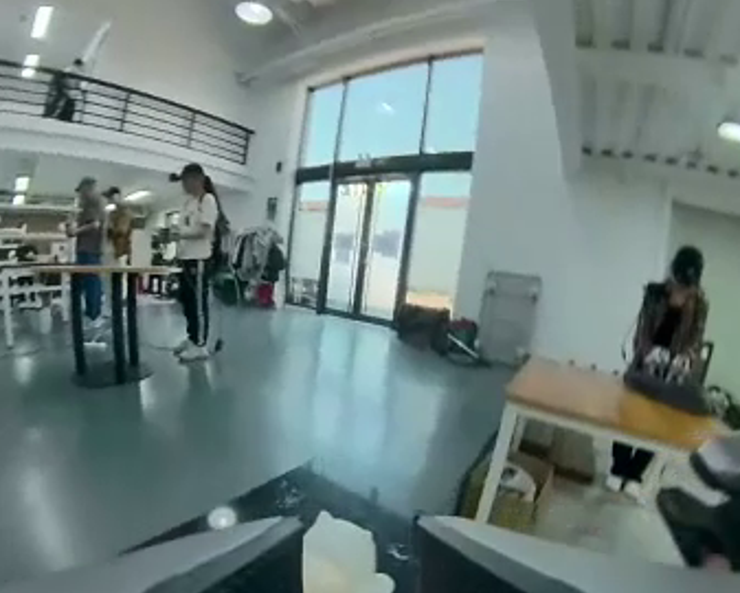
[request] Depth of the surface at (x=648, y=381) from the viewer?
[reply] Maybe 1.36 meters.
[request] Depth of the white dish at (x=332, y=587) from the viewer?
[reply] Maybe 0.17 meters.
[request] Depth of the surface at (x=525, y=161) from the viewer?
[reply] Maybe 3.81 meters.
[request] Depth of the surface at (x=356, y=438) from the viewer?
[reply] Maybe 1.72 meters.
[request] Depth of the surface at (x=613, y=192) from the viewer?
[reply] Maybe 3.25 meters.
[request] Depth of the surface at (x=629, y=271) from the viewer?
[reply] Maybe 3.12 meters.
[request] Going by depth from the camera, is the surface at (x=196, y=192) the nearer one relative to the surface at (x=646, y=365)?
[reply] no
